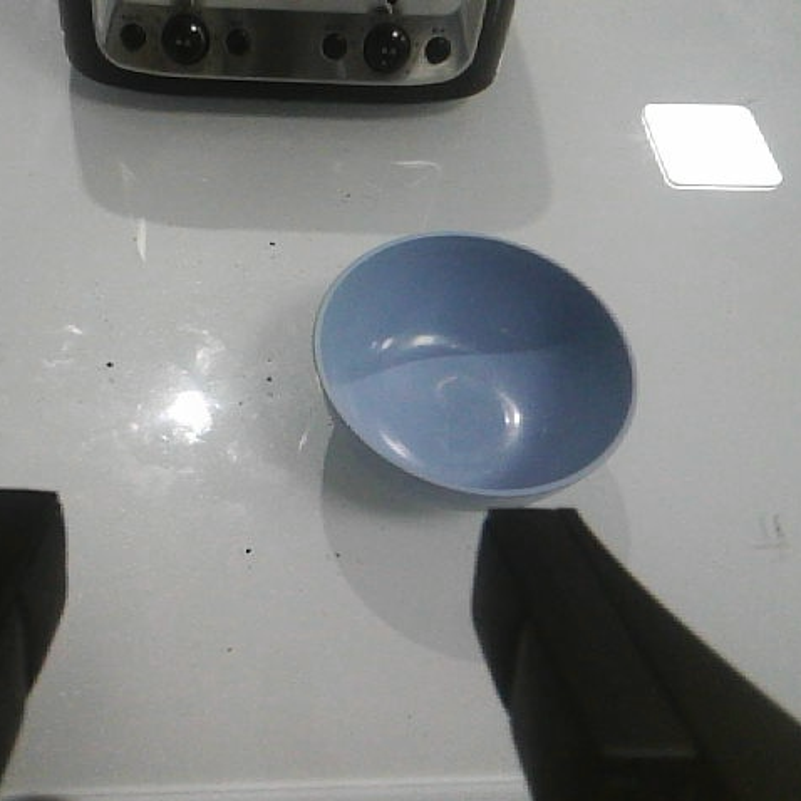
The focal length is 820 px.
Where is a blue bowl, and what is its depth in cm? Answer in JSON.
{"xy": [471, 361], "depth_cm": 40.2}
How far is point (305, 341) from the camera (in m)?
0.413
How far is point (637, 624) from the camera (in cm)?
8.5
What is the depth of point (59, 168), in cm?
47.5
